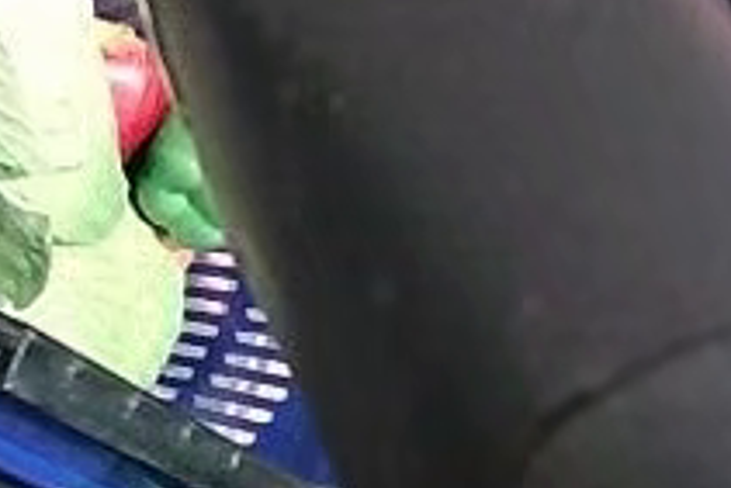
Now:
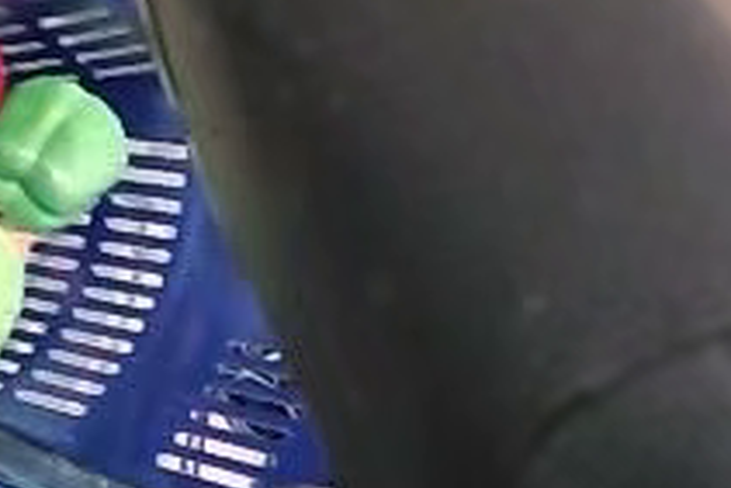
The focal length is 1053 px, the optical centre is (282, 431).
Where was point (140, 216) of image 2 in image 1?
hidden
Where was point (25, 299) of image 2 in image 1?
[185, 322]
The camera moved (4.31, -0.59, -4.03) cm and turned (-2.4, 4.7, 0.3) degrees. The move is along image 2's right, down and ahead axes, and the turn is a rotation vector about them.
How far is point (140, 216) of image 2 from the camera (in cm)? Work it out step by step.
Match in image 1: hidden, so can't triangulate
Depth by eye ≈ 52.6 cm
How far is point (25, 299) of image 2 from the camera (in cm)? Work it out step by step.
Match in image 1: (185, 322)
Lens distortion: small
Without the rotation = (185, 322) rotated by (2.4, -4.7, -0.3) degrees = (96, 276)
Parallax in x = 96 - 25 = 71 px
Pixels from centre = 96 - 282 = -186 px
Depth = (focal length × move right - pixels from centre × move ahead) / parallax = (1053 × 4.31 - (-186) × (-4.03)) / 71 = (4538.43 - 749.58) / 71 = 3788.85 / 71 = 53.4 cm
